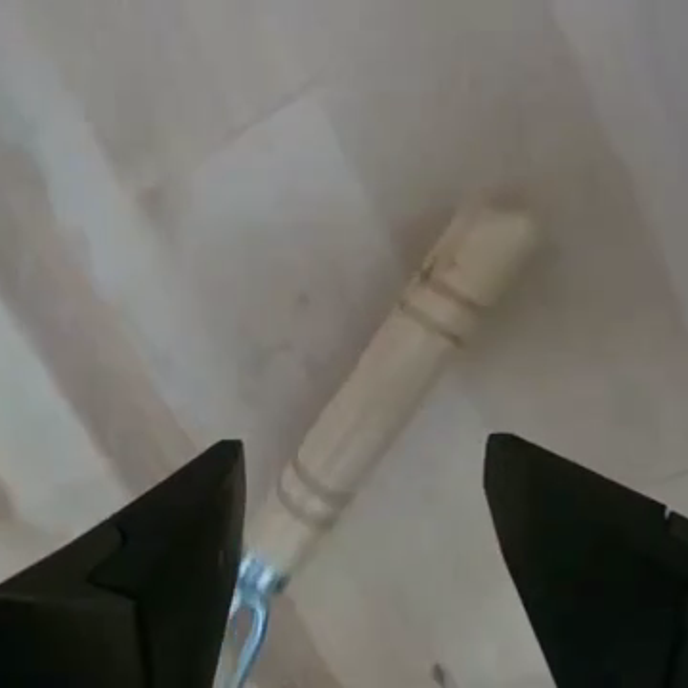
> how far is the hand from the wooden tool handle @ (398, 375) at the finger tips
1.2 in
